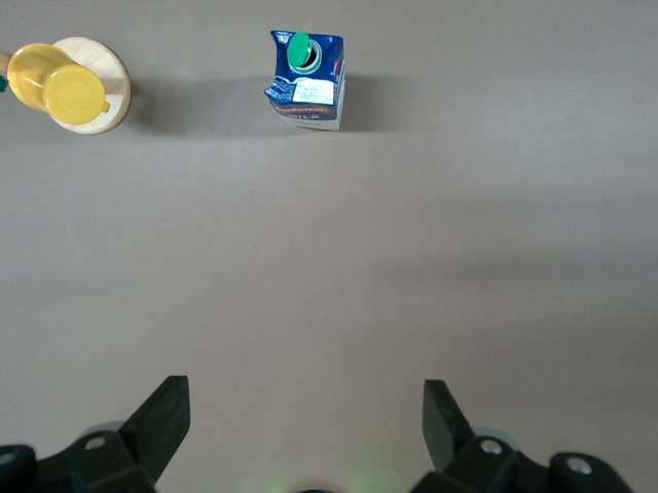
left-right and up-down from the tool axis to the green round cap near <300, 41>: 20 mm to the left / 239 mm up
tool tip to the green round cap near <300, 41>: 330 mm
